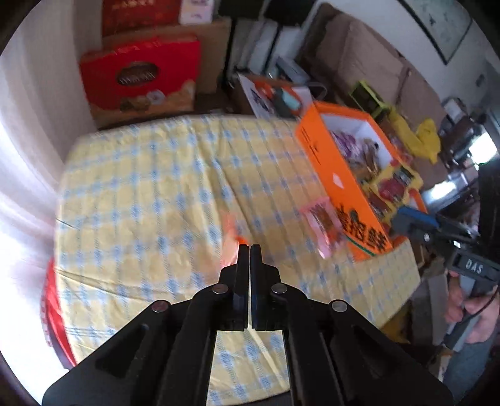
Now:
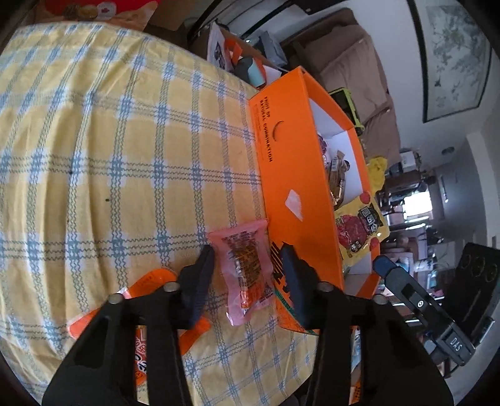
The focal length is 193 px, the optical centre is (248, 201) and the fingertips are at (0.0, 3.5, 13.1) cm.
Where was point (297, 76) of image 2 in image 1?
[314, 110]
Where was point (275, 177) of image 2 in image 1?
[325, 172]
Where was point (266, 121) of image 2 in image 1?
[309, 143]
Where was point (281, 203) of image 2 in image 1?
[332, 186]
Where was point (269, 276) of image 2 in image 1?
[339, 228]
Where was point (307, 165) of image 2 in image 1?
[338, 163]
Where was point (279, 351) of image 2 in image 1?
[361, 280]
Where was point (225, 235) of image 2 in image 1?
[307, 208]
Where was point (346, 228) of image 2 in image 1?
[386, 188]
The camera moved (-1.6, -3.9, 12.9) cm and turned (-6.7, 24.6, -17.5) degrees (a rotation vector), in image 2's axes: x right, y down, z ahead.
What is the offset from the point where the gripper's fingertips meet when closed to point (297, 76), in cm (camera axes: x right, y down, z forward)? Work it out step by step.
In image 1: (314, 110)
Lens distortion: too large to triangulate
Depth ≈ 14.5 cm
Right of the camera ≈ 4.5 cm
Down from the camera ≈ -11.5 cm
From the fingertips = (right, down, depth) - fingertips = (4.5, -11.5, 14.5) - (0.0, 3.5, 13.1) = (4.5, -15.0, 1.4) cm
Between the fingers? no
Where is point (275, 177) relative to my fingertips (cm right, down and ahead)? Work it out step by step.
In image 1: (325, 172)
Lens distortion: too large to triangulate
Depth ≈ 16.6 cm
Right of the camera = (x - centre x) * depth / focal length = (275 - 248) * 16.6 / 193 = 2.3 cm
Down from the camera = (y - centre y) * depth / focal length = (177 - 201) * 16.6 / 193 = -2.1 cm
From the fingertips = (right, down, depth) - fingertips = (2.3, -2.1, 16.6) - (0.0, 3.5, 13.1) = (2.3, -5.6, 3.5) cm
Between the fingers? no
